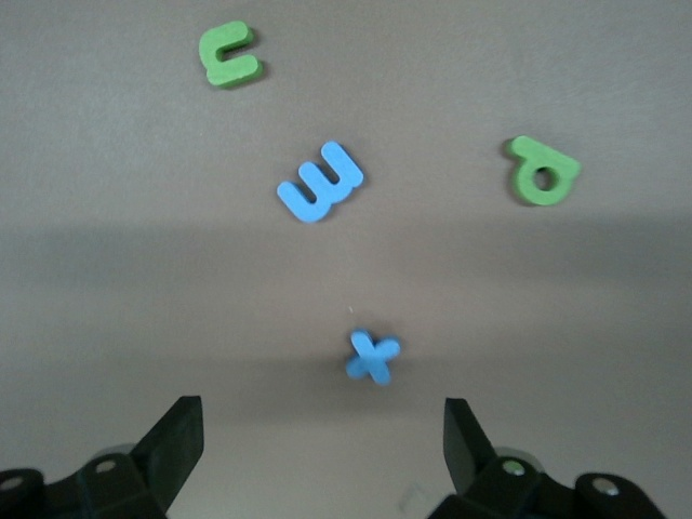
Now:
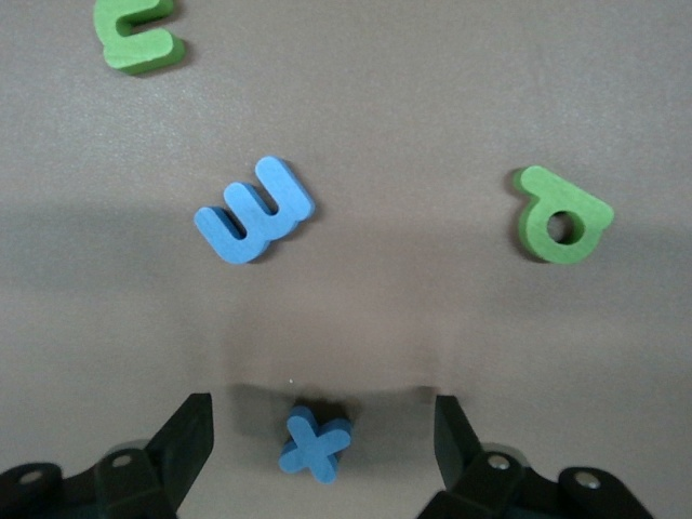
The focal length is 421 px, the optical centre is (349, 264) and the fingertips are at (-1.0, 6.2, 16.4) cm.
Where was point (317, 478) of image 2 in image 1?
[375, 378]
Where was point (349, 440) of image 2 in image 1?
[400, 350]
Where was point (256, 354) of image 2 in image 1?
[324, 291]
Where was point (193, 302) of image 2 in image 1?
[275, 254]
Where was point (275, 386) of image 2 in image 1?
[338, 314]
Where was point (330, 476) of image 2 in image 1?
[385, 376]
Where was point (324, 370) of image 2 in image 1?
[376, 299]
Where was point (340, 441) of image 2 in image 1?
[392, 350]
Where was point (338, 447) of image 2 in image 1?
[391, 354]
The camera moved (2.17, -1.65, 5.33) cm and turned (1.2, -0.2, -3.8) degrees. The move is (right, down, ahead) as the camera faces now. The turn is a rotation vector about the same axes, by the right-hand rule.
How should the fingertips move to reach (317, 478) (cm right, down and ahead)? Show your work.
Same point in image 1: (375, 378)
Lens distortion: small
Corrected for the turn = (375, 378) rotated by (-1.2, 0.2, 3.8) degrees = (369, 389)
Parallax in y = 389 - 478 = -89 px
Pixels from centre = 389 - 264 = 125 px
Depth = (focal length · move down - pixels from centre · move ahead) / parallax = (421 · (-1.65) - 125 · 5.33) / (-89) = (-694.65 - 666.25) / (-89) = -1360.9 / (-89) = 15.3 cm
Right of the camera = (x - centre x) · depth / focal length = (317 - 349) · 15.3 / 421 = -1.2 cm
Down from the camera = (y - centre y) · depth / focal length = (478 - 264) · 15.3 / 421 = 7.8 cm
Offset = (right, down, depth) - fingertips = (-1.2, 7.8, 15.3) - (-1.0, 6.2, 16.4) = (-0.2, 1.6, -1.1) cm
Would the fingertips close on that exact spot? maybe
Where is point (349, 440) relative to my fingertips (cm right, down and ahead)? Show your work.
Same point in image 1: (400, 350)
Lens distortion: small
Corrected for the turn = (400, 350) rotated by (-1.2, 0.2, 3.8) degrees = (396, 363)
Parallax in y = 363 - 440 = -77 px
Pixels from centre = 363 - 264 = 99 px
Depth = (focal length · move down - pixels from centre · move ahead) / parallax = (421 · (-1.65) - 99 · 5.33) / (-77) = (-694.65 - 527.67) / (-77) = -1222.32 / (-77) = 15.9 cm
Right of the camera = (x - centre x) · depth / focal length = (349 - 349) · 15.9 / 421 = 0.0 cm
Down from the camera = (y - centre y) · depth / focal length = (440 - 264) · 15.9 / 421 = 6.6 cm
Offset = (right, down, depth) - fingertips = (0.0, 6.6, 15.9) - (-1.0, 6.2, 16.4) = (1.0, 0.4, -0.5) cm
Would the fingertips close on that exact spot? yes
